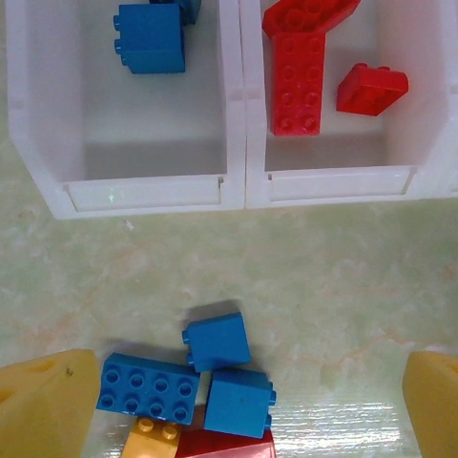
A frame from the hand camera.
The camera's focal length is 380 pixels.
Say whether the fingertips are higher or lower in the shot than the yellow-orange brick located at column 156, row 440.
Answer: higher
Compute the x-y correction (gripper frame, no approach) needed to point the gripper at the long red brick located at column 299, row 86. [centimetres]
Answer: right 3.1 centimetres, then up 3.3 centimetres
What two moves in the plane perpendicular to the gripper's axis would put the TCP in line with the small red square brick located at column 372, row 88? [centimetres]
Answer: right 7.6 centimetres, then up 3.5 centimetres
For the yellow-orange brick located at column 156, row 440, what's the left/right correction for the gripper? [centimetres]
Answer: left 5.9 centimetres
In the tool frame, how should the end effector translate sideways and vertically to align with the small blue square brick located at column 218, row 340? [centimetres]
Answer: left 2.2 centimetres, then down 11.7 centimetres
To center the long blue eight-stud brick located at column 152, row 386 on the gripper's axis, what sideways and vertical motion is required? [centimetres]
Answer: left 6.5 centimetres, then down 13.8 centimetres
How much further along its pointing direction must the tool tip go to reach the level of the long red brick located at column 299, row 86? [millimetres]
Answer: 199 millimetres
